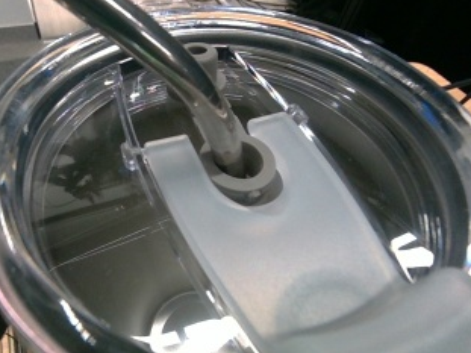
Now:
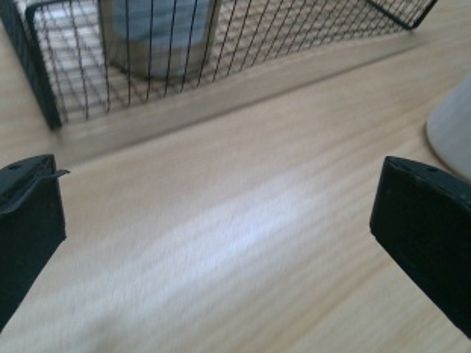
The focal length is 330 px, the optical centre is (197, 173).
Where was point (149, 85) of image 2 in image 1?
out of view
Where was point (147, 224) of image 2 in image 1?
out of view
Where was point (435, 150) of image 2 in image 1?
out of view
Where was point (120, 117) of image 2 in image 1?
out of view
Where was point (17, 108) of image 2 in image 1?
out of view
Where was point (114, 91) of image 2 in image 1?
out of view
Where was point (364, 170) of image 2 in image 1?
out of view
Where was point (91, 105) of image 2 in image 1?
out of view
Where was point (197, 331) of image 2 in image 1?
out of view
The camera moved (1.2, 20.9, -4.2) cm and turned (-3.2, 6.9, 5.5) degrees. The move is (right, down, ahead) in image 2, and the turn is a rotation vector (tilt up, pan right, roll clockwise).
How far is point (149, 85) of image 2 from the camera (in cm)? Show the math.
Match in image 1: out of view, so can't triangulate
Depth by eye ≈ 23.3 cm
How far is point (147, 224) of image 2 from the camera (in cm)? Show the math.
Match in image 1: out of view, so can't triangulate
Depth by eye ≈ 17.4 cm
